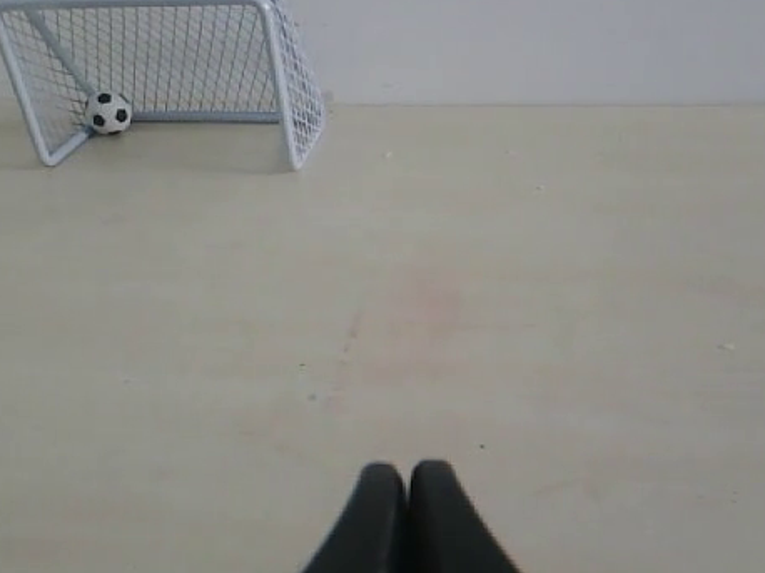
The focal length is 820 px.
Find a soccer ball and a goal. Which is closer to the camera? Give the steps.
Soccer ball: pixel (109, 111), depth ≈ 66.8 cm
Goal: pixel (151, 5), depth ≈ 54.6 cm
Compare the depths: 54.6 < 66.8
Closer: goal
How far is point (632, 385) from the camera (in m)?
0.390
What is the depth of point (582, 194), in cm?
54.1
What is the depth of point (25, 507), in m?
0.356
